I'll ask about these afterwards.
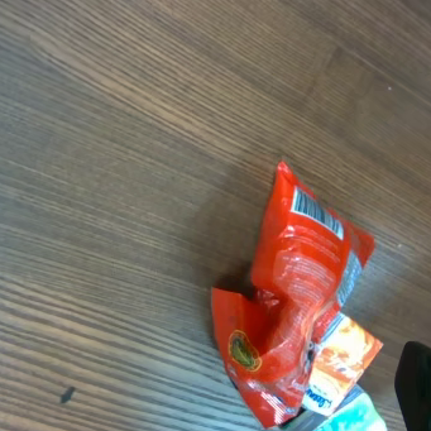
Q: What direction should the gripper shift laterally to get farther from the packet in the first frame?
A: Left.
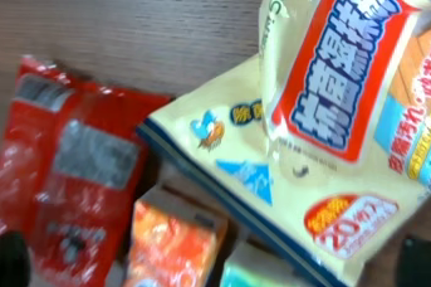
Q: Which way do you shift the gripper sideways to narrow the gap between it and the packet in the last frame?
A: Left.
